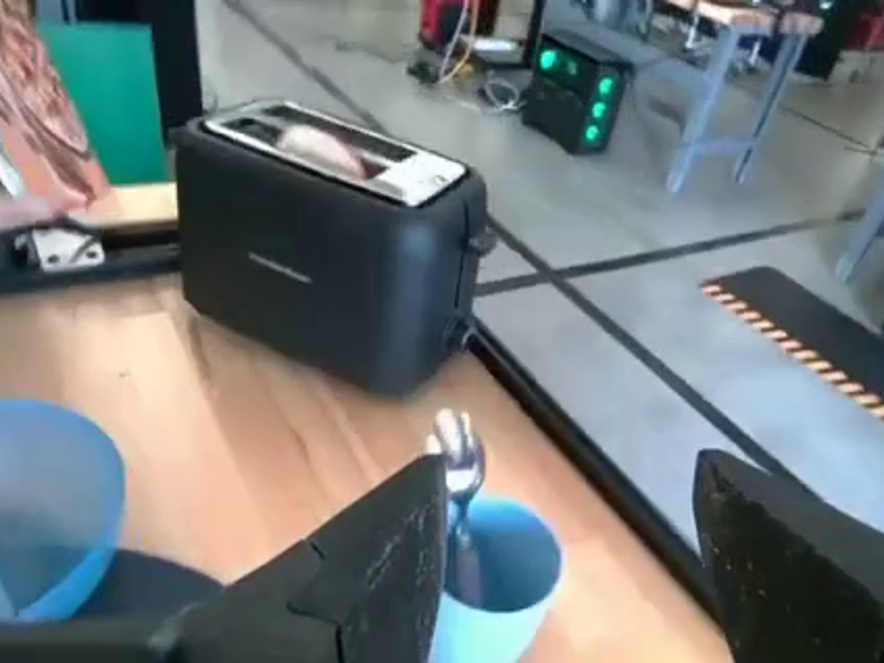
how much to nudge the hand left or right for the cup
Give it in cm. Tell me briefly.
About 1.8 cm left.
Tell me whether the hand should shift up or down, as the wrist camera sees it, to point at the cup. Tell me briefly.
Down, in its own frame.
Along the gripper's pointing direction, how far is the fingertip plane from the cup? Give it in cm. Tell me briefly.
17.8 cm forward.
